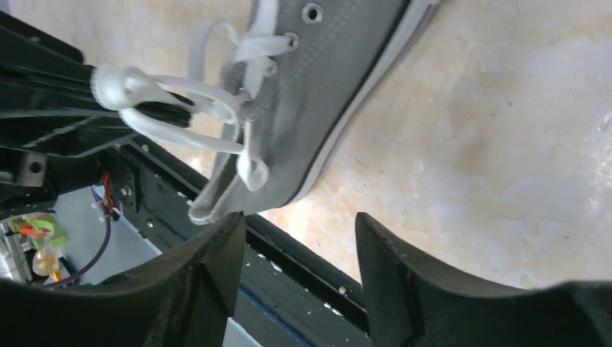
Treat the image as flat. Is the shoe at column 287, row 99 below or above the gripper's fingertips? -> above
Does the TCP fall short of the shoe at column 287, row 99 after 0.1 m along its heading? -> no
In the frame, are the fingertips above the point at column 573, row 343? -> yes
